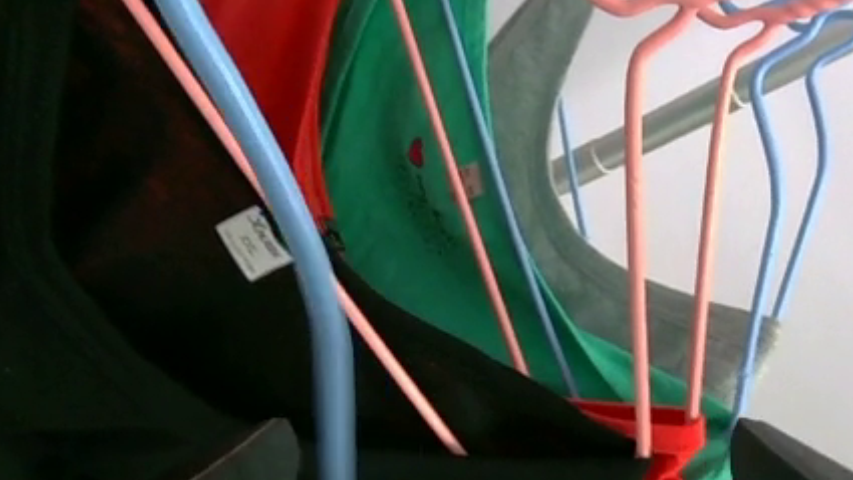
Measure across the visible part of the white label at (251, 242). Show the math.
True size ≈ 2.0 cm
Edges: (235, 215), (270, 272)
Apparent size = √((270 − 235)² + (272 − 215)²) = 67 px
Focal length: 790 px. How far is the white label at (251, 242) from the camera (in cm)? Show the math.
Depth = focal length × true size ÷ apparent size = 790 × 2.0 ÷ 67 = 23.6 cm
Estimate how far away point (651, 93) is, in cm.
61.1
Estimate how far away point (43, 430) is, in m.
0.289
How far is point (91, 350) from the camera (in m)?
0.267
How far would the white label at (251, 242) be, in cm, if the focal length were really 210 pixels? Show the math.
Depth = focal length × true size ÷ apparent size = 210 × 2.0 ÷ 67 = 6.3 cm
